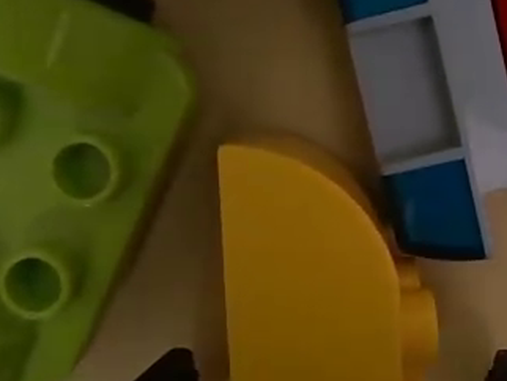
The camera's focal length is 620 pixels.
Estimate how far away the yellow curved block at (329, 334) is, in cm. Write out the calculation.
True size: about 2.4 cm
Edge pixels: (228, 340), (438, 329)
Size in the image = sqrt((438 - 228)^2 + (340 - 329)^2) = 210 px
Depth = focal length * true size / size in the image = 620 * 2.4 / 210 = 7.1 cm
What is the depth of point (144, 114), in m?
0.079
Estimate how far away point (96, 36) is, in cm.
7.1
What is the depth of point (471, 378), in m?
0.101
